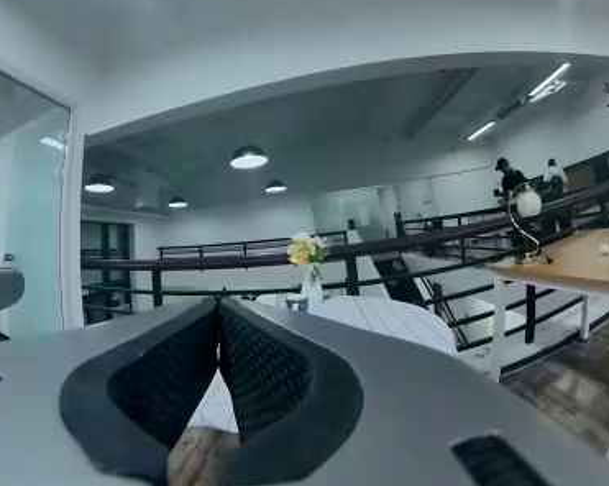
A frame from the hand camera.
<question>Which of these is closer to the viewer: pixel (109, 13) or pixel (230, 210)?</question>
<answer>pixel (109, 13)</answer>
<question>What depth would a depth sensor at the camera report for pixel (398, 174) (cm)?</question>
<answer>around 599 centimeters</answer>
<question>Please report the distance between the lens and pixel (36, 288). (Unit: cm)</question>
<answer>around 128 centimeters</answer>
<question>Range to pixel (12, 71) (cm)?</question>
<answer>around 62 centimeters</answer>
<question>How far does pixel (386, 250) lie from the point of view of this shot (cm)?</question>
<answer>around 155 centimeters</answer>
